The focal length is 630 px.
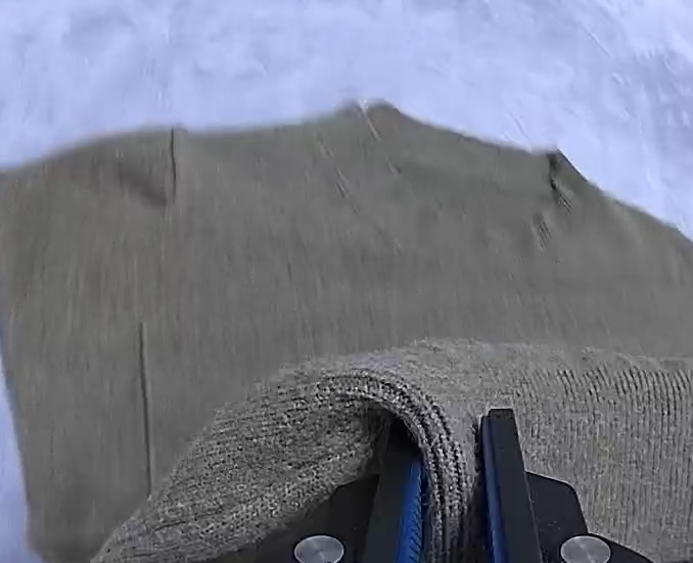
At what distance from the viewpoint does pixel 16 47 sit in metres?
0.264

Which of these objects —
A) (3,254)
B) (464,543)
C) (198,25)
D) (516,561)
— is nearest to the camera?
(516,561)

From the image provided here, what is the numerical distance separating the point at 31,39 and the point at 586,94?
12.92 inches

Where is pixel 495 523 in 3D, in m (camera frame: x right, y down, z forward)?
(0.020, 0.035, 0.085)

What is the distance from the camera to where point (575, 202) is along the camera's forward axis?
1.119 feet

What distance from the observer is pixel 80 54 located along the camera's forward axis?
0.911 ft

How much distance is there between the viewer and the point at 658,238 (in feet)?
1.171

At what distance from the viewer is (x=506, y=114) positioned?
13.75 inches

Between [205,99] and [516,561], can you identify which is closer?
[516,561]

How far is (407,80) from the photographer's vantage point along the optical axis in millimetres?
334

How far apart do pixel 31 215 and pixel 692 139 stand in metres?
0.417

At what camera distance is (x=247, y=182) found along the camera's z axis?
28.5 cm

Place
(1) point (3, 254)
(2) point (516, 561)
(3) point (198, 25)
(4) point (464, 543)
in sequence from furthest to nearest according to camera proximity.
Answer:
(3) point (198, 25) > (1) point (3, 254) > (4) point (464, 543) > (2) point (516, 561)

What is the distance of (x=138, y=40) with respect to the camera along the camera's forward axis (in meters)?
0.291

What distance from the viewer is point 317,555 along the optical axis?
0.080 m

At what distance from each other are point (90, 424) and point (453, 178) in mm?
210

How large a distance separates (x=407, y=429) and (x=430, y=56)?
0.283 m

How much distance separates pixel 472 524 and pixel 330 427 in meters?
0.031

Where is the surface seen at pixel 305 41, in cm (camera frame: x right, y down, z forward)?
(-2.5, -12.7, 32.2)

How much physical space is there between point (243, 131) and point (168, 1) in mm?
89

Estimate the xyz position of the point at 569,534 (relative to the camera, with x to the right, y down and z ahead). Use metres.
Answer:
(0.030, 0.036, 0.081)

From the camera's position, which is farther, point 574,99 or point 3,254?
point 574,99

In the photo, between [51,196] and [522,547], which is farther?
[51,196]
